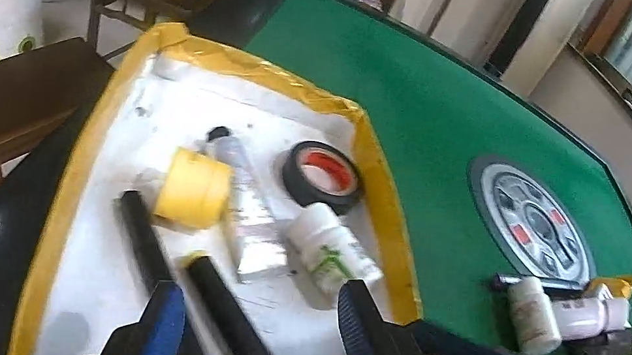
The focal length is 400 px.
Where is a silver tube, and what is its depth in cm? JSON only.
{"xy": [251, 208], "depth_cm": 22.9}
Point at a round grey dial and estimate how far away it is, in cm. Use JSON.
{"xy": [535, 221], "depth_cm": 36.7}
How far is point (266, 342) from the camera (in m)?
0.188
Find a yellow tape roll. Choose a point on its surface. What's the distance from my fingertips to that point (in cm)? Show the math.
Where the fingertips would meet: pixel (258, 292), depth ≈ 13.1 cm
Yellow tape roll: pixel (193, 188), depth ≈ 19.4 cm
Forward = object depth - fingertip depth = 19.4 - 13.1 = 6.3 cm
Right of the fingertips ≈ -3.2 cm
Down from the fingertips ≈ -3.4 cm
Straight-line distance = sqrt(forward^2 + right^2 + down^2) = sqrt(6.3^2 + (-3.2)^2 + (-3.4)^2) = 7.8 cm
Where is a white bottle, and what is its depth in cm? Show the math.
Location: (332, 257)
Opposite edges: (304, 270), (353, 234)
Span in the image = sqrt((353 - 304)^2 + (270 - 234)^2) = 61 px
Real span ≈ 3.4 cm
Depth = focal length * real span / span in the image = 400 * 3.4 / 61 = 22.3 cm
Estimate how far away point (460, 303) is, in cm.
25.6
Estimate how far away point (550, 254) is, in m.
0.337
